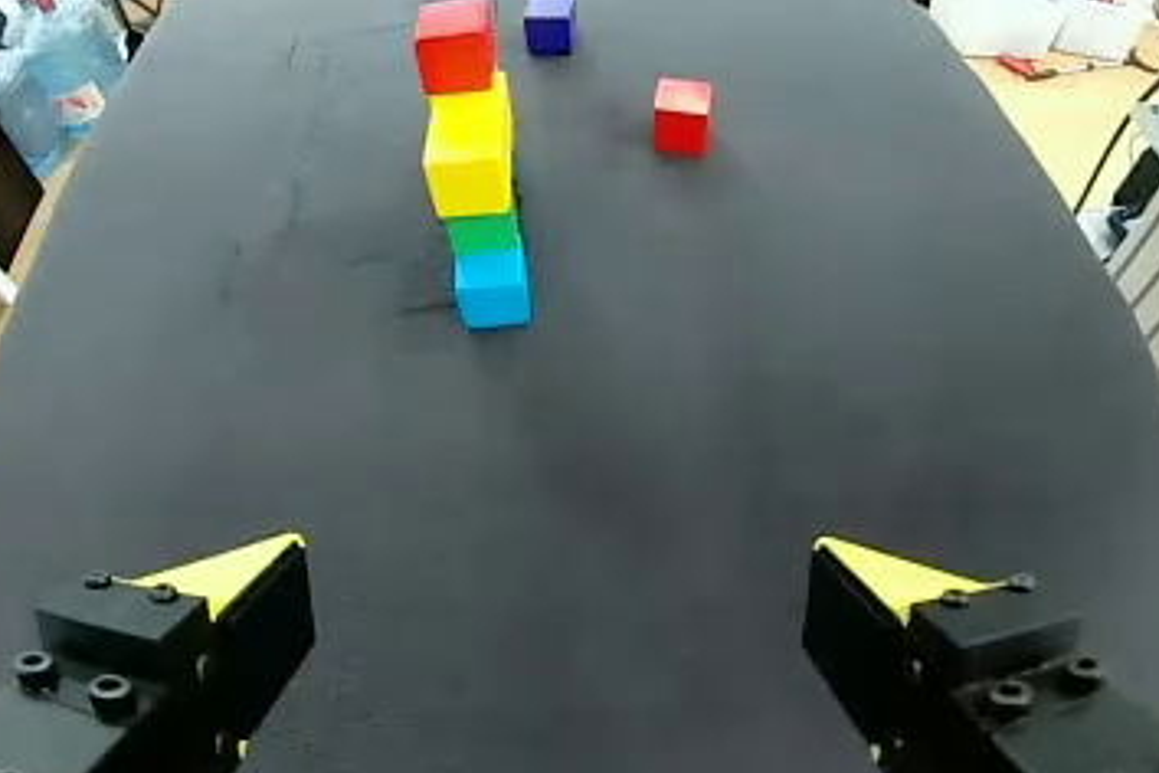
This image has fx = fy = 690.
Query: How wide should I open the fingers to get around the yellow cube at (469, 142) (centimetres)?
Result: 3.4
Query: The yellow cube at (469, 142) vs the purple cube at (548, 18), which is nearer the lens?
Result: yellow cube
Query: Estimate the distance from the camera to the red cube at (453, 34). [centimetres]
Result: 26.5
